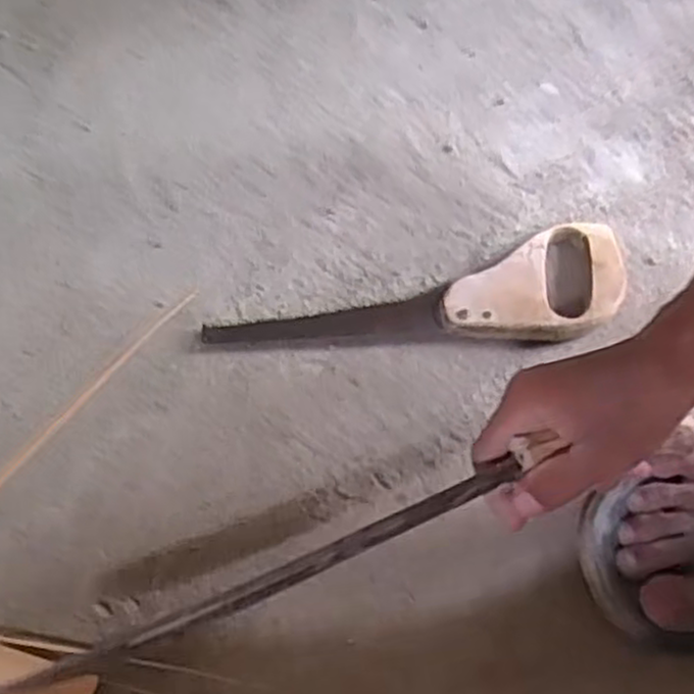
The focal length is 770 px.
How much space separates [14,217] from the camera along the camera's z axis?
602mm

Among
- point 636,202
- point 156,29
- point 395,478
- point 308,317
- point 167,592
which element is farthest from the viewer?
point 156,29

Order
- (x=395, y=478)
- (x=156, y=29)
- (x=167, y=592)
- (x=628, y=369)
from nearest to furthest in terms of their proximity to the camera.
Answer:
(x=628, y=369) < (x=167, y=592) < (x=395, y=478) < (x=156, y=29)

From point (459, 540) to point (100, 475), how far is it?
0.236 m

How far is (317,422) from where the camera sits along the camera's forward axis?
1.761ft

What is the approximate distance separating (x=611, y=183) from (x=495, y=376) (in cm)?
23.4

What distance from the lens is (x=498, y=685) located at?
454mm

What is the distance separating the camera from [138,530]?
0.483m

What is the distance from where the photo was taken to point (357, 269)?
61.0 centimetres

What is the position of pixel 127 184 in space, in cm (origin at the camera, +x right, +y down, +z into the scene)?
(-18.7, -13.7, 63.1)

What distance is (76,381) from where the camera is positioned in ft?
1.746

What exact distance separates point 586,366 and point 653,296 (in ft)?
0.768

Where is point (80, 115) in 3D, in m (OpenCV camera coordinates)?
(-0.244, -0.210, 0.674)

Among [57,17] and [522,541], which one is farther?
[57,17]

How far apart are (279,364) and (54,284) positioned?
0.188 meters

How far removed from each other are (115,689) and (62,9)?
0.640 metres

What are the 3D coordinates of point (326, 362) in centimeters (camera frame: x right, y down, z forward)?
(-1.8, 1.1, 56.4)

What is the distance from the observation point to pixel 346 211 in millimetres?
640

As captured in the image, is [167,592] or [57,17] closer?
[167,592]

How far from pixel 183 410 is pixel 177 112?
12.02 inches

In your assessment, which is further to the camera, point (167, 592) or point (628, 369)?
point (167, 592)

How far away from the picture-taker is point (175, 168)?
64.7cm

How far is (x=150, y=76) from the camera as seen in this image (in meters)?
0.715
